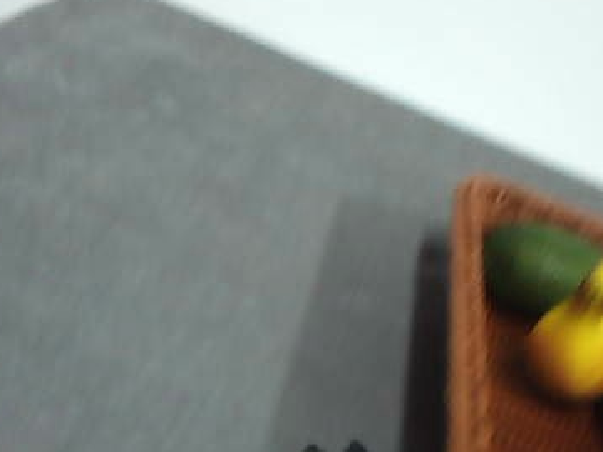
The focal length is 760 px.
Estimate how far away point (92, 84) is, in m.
0.524
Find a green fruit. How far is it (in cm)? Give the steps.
Pixel: (536, 261)
Edges: (523, 311), (551, 227)
Size in pixels = sqrt((551 - 523)^2 + (311 - 227)^2) = 89 px
Physical size ≈ 5.4 cm
Distance from the camera = focal length * physical size / size in pixels = 760 * 5.4 / 89 = 46.1 cm
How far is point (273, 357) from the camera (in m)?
0.362
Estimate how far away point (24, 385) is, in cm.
29.4
